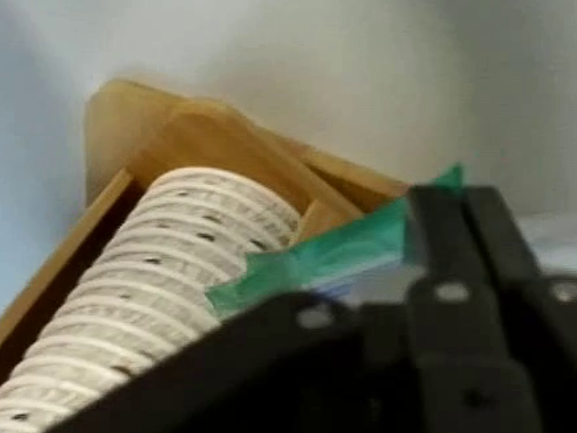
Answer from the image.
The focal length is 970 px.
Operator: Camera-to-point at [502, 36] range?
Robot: 33.7 centimeters
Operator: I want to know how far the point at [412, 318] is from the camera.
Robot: 12.3 centimeters
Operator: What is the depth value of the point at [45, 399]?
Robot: 32.7 centimeters
